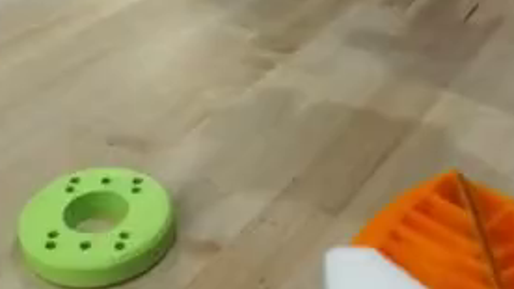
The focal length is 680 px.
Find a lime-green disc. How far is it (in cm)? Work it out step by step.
Location: (82, 258)
Edge pixels: (18, 238), (172, 218)
Size in pixels = sqrt((172 - 18)^2 + (238 - 218)^2) = 155 px
True size ≈ 8.6 cm
Distance from the camera = focal length * true size / size in pixels = 680 * 8.6 / 155 = 37.7 cm
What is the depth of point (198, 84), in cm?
55.6
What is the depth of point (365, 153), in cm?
48.7
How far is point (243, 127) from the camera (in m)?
0.509
